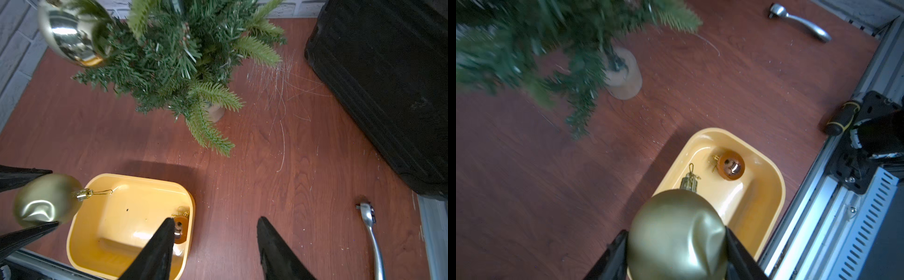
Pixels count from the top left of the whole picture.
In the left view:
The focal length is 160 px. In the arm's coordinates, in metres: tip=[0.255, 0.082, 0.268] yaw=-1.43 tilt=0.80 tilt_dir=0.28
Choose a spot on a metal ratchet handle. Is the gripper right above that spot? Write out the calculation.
Metal ratchet handle: at (370, 230)
Where the gripper would land: (233, 204)
Offset right in the image ≈ 0.250 m
Offset up in the image ≈ -0.038 m
Image right, in the arm's axes = (cos(yaw), sin(yaw)) = (cos(-1.43), sin(-1.43)) = (0.140, -0.990)
Image up, in the arm's axes = (-sin(yaw), cos(yaw)) = (0.990, 0.140)
Move = offset right × image right + offset up × image up = 0.250 × (0.140, -0.990) + (-0.038) × (0.990, 0.140) = (-0.003, -0.253) m
Target = tip + move = (0.255, 0.082) + (-0.003, -0.253) = (0.252, -0.171) m
Distance to move = √((-0.003)² + (-0.253)²) = 0.253 m
Lined up (within 0.02 m)? 0.253 ≥ 0.02, so no
